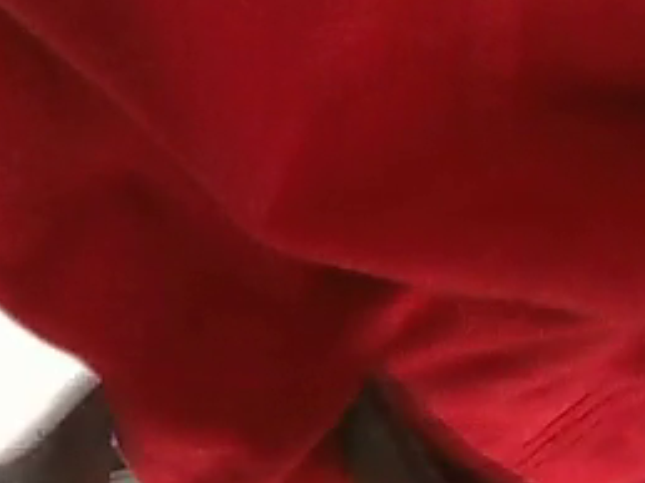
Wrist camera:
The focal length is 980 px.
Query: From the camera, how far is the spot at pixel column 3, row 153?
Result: 4.4 in.
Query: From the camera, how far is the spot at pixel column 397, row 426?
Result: 4.6 in.
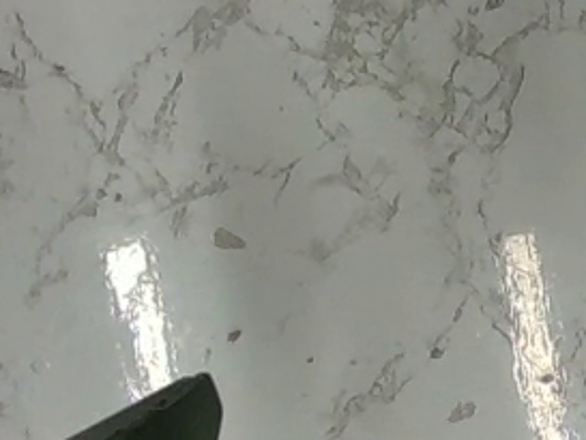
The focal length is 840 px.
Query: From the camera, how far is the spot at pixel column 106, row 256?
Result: 11.8 in.
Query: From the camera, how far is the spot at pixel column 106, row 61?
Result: 11.8 in.
